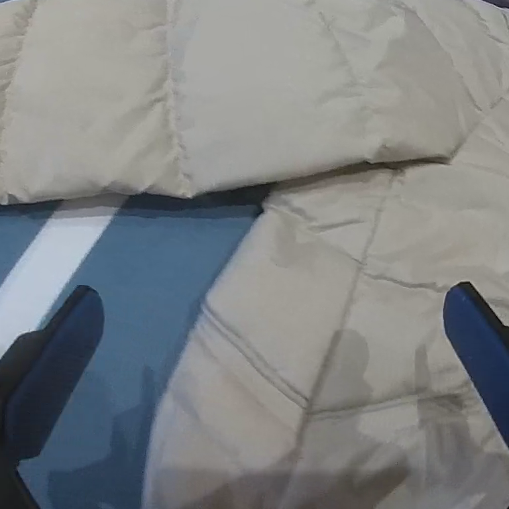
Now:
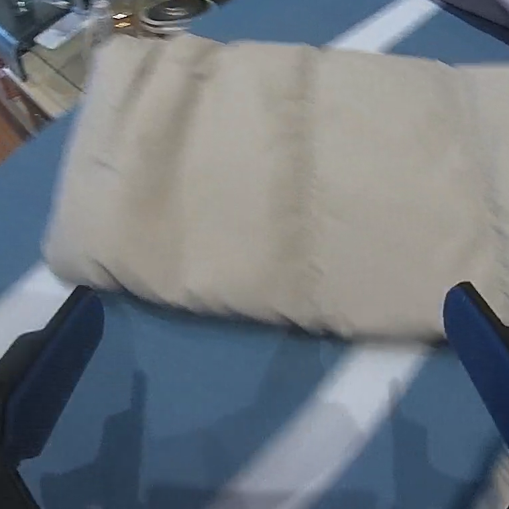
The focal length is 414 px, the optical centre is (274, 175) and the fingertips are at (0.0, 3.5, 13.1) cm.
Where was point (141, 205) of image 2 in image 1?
out of view
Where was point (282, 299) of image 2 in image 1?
out of view
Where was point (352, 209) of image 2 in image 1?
[36, 103]
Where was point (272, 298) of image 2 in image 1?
out of view
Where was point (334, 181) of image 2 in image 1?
[26, 86]
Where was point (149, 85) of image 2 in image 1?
out of view
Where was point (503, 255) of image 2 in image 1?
[178, 111]
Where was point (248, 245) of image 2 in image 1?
out of view
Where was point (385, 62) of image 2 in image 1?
out of view
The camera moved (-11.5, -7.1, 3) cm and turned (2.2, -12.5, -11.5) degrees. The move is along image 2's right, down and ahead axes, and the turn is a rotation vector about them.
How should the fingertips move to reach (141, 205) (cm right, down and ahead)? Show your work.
In image 1: out of view, so can't triangulate
Estimated depth ≈ 18.4 cm
Right of the camera ≈ -6.2 cm
Down from the camera ≈ 1.4 cm
From the fingertips = (right, down, depth) − fingertips = (-6.2, 1.4, 18.4) − (0.0, 3.5, 13.1) = (-6.2, -2.1, 5.3) cm
Between the fingers? no
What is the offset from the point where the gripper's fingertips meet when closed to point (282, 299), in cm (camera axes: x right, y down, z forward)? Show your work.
In image 1: out of view, so can't triangulate
Estimated depth ≈ 17.3 cm
Right of the camera ≈ 0.4 cm
Down from the camera ≈ 5.4 cm
From the fingertips = (right, down, depth) − fingertips = (0.4, 5.4, 17.3) − (0.0, 3.5, 13.1) = (0.4, 1.9, 4.2) cm
Between the fingers? no
